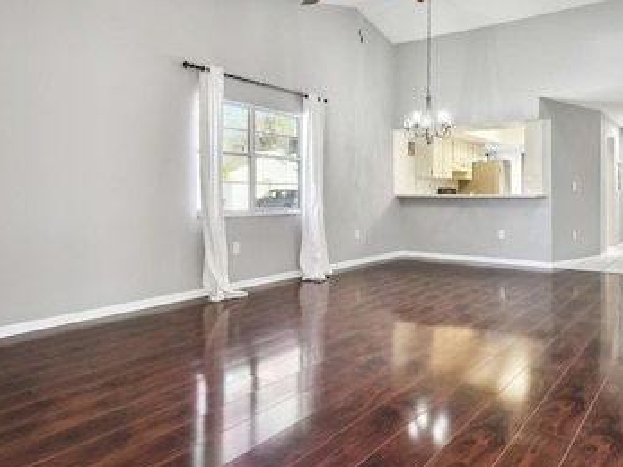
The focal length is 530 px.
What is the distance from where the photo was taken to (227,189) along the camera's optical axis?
5509 mm

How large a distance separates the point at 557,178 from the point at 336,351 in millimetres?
5018

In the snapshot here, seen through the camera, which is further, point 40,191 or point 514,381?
point 40,191

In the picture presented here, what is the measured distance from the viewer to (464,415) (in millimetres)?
2553

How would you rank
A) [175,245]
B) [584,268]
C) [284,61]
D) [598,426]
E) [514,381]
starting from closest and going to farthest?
[598,426] < [514,381] < [175,245] < [284,61] < [584,268]

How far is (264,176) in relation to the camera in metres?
5.93

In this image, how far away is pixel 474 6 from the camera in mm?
6729

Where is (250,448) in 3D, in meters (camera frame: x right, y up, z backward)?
(-0.25, -0.87, -2.23)

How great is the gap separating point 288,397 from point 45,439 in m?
1.12

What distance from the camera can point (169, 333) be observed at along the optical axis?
397 centimetres

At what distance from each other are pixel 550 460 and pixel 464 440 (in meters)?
0.33

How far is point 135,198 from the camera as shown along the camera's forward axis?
4586 mm

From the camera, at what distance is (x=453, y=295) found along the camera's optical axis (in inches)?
212

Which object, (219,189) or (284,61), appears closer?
(219,189)

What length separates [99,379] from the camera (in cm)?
302

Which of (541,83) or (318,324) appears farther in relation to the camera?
(541,83)

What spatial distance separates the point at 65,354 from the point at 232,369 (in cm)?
116

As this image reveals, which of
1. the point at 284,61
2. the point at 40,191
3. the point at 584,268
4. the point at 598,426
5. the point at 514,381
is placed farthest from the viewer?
the point at 584,268

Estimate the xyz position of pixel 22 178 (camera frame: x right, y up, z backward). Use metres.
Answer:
(-2.15, 0.41, -3.86)

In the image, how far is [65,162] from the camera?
13.4 ft

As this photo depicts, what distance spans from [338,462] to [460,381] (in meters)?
1.13

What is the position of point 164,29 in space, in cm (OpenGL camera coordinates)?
(-136, 187, -469)

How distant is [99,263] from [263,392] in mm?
2239
